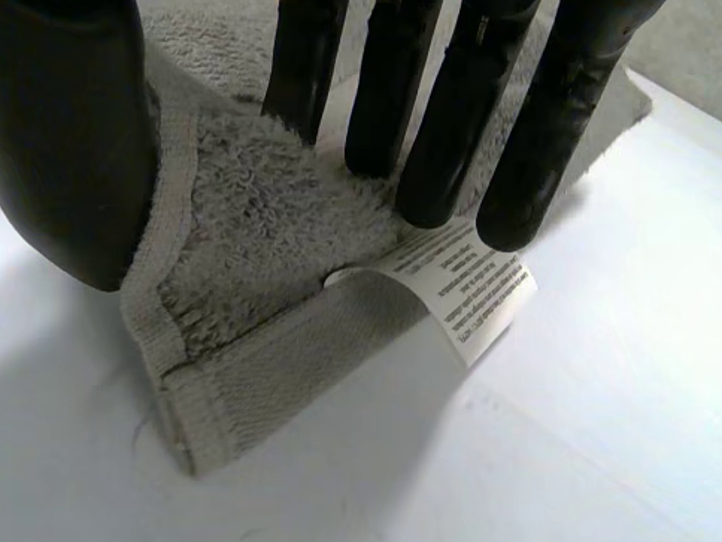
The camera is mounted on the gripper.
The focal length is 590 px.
Input: Could you estimate how far the point at (718, 76) is from the camera in millimetres? Use a full sentence.
Output: The point at (718, 76) has a depth from the camera of 562 mm.
Input: Estimate depth: the point at (663, 47). Give it in millimetres. Use a full sentence.
Output: The point at (663, 47) is at a depth of 569 mm.
Input: What's the camera depth reading for the point at (646, 58) in millimetres? Use a full sentence.
Output: From where the picture was taken, the point at (646, 58) is about 579 mm away.
Input: The point at (660, 27) from the point at (663, 47), distance in millimetres? Reply in plain English.
Output: Straight-line distance, the point at (660, 27) to the point at (663, 47): 18 mm.
Input: I'd like the distance from the camera to the point at (660, 27). Give it in millimetres. Use a full sentence.
Output: The point at (660, 27) lies at roughly 563 mm from the camera.
Input: how far apart the point at (718, 76) and the point at (646, 58)
Give it in millimetres. Use a full sentence.
Output: As the crow flies, the point at (718, 76) to the point at (646, 58) is 63 mm.
